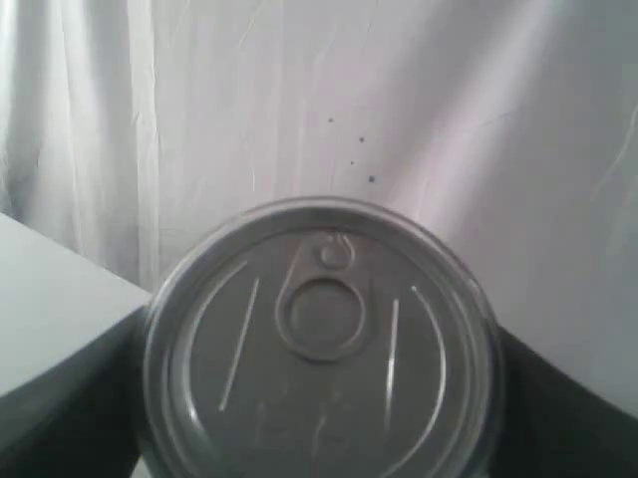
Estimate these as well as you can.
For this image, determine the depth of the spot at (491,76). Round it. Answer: Maybe 62 cm.
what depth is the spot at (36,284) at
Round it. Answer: Close to 95 cm.
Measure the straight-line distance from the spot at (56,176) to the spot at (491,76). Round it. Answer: About 95 cm, straight-line.
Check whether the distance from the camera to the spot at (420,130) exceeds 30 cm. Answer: Yes.
